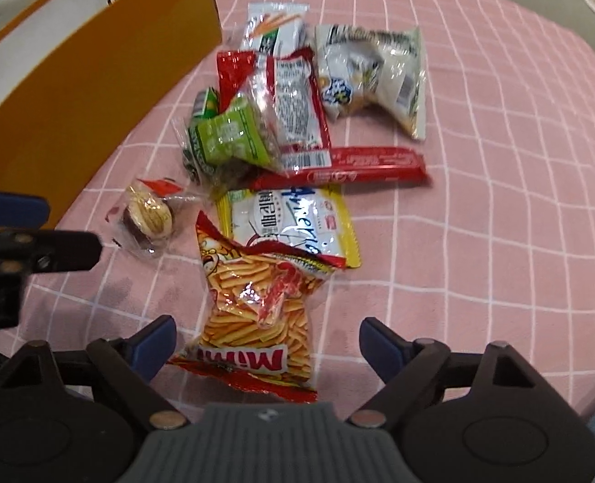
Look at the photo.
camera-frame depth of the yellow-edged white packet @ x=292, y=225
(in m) Somewhere near 0.216 meters.
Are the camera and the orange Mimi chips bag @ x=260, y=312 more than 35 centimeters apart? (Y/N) N
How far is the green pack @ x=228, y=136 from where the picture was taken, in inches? 7.6 inches.
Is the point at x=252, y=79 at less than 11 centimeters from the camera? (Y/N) N
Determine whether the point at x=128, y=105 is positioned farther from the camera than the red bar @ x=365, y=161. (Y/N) Y
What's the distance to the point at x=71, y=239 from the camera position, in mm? Close to 113 millimeters.
